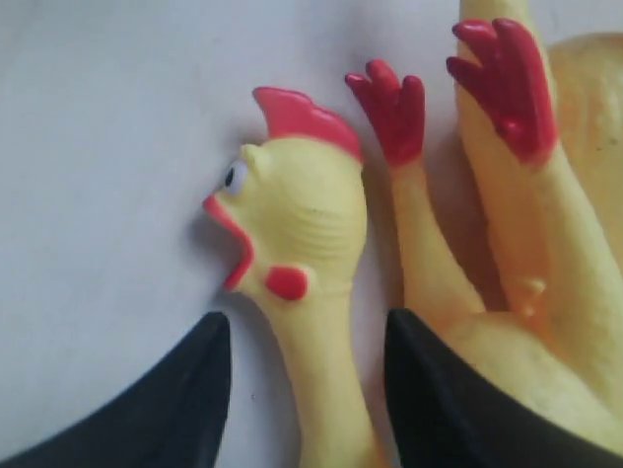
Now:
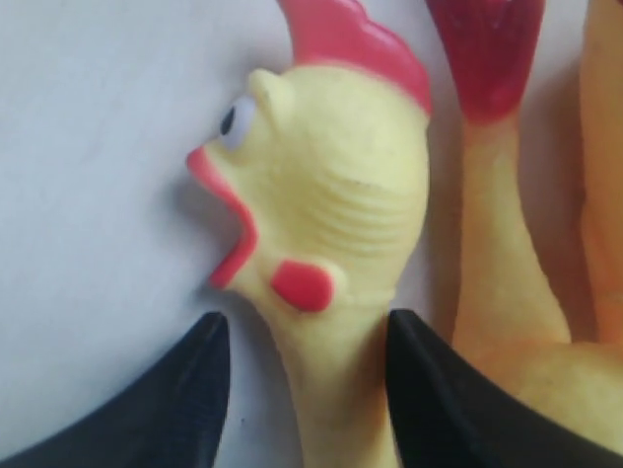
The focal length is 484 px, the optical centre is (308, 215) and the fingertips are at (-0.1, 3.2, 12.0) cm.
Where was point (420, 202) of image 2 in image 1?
[362, 221]
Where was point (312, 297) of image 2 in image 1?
[294, 290]
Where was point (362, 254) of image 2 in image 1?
[325, 258]
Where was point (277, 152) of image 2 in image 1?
[262, 195]
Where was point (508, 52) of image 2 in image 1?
[405, 119]
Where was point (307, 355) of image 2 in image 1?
[295, 333]
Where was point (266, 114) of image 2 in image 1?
[254, 171]
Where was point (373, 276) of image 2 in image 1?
[335, 273]
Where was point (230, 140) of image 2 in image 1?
[231, 190]
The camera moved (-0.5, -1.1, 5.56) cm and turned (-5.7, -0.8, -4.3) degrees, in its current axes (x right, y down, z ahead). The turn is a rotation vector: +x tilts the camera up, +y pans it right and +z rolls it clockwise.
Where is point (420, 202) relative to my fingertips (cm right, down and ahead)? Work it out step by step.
Match in image 1: (362, 221)
Lens distortion: small
Without the rotation = (362, 221) rotated by (5.7, 0.8, 4.3) degrees = (370, 177)
Shift in x = 370 - 420 = -50 px
Pixels from centre = 370 - 308 = 62 px
Depth = (focal length × move right - pixels from centre × move ahead) / shift = (484 × (-0.5) - 62 × 5.56) / (-50) = (-242 - 344.72) / (-50) = -586.72 / (-50) = 11.7 cm
Right of the camera = (x - centre x) × depth / focal length = (420 - 308) × 11.7 / 484 = 2.7 cm
Down from the camera = (y - centre y) × depth / focal length = (202 - 215) × 11.7 / 484 = -0.3 cm
Offset = (right, down, depth) - fingertips = (2.7, -0.3, 11.7) - (-0.1, 3.2, 12.0) = (2.8, -3.5, -0.3) cm
Between the fingers? no
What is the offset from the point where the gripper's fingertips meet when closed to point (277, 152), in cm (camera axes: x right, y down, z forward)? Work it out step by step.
Match in image 1: (262, 195)
Lens distortion: small
Without the rotation = (262, 195) rotated by (5.7, 0.8, 4.3) degrees = (272, 143)
Shift in y = 143 - 152 = -9 px, too small to triangulate
Estimated depth ≈ 10.3 cm
Right of the camera = (x - centre x) × depth / focal length = (277 - 308) × 10.3 / 484 = -0.7 cm
Down from the camera = (y - centre y) × depth / focal length = (152 - 215) × 10.3 / 484 = -1.3 cm
Offset = (right, down, depth) - fingertips = (-0.7, -1.3, 10.3) - (-0.1, 3.2, 12.0) = (-0.6, -4.5, -1.7) cm
Between the fingers? no
